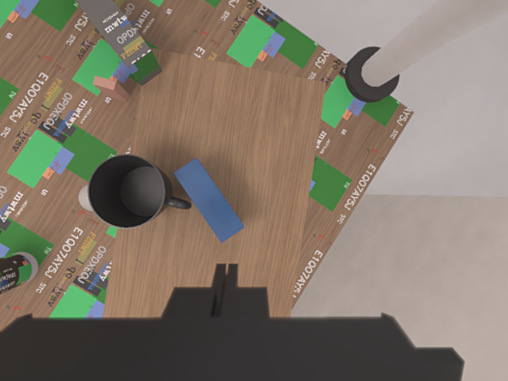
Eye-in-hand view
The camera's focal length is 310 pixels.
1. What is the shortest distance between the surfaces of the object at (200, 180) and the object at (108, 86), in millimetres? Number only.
144
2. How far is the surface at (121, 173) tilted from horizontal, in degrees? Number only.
85
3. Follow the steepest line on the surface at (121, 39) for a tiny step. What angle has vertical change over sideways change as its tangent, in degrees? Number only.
0
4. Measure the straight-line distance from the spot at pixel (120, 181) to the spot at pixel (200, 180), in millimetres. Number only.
142
